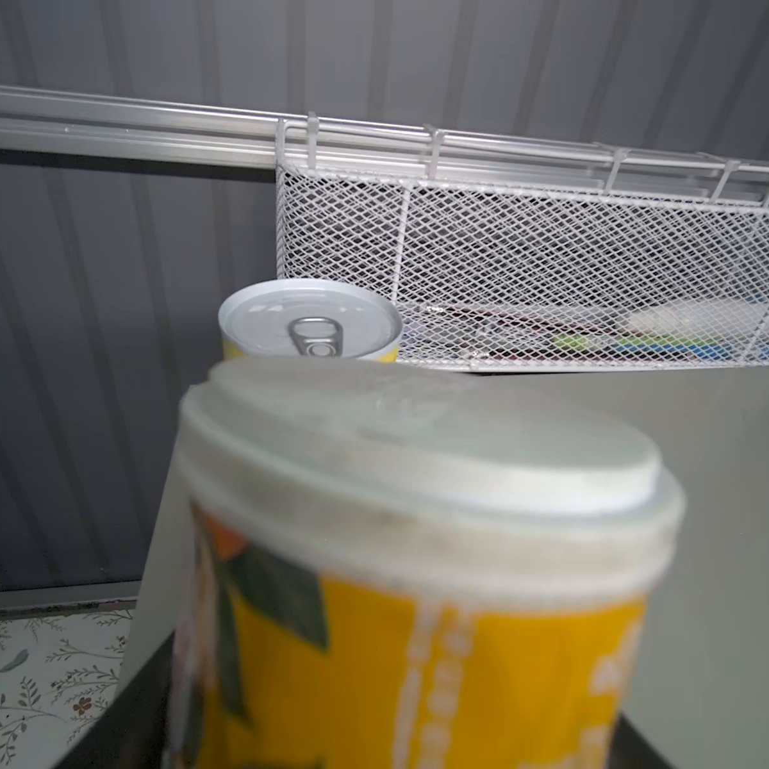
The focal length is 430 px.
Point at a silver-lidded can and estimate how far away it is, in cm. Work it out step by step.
Position in the image: (298, 316)
Opposite edges: (218, 318), (401, 321)
Span in the image = √((401 − 218)² + (321 − 318)²) = 183 px
Physical span ≈ 7.4 cm
Depth = focal length × physical span / span in the image = 430 × 7.4 / 183 = 17.4 cm
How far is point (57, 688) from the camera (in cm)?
42.5
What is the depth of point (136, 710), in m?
0.07
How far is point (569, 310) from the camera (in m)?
0.28
